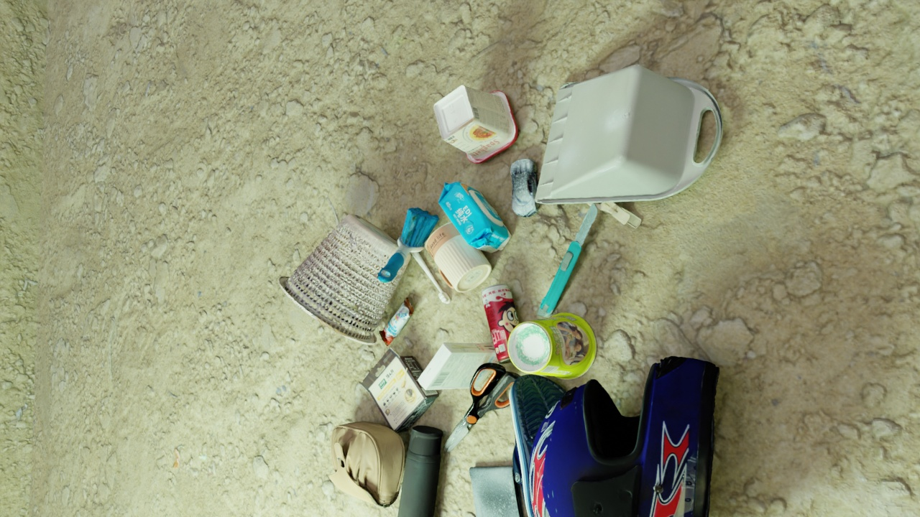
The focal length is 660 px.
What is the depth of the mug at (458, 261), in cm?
121.9
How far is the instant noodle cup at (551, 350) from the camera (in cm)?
105.6
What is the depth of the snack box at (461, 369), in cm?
113.4
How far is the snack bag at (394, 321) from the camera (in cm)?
132.0
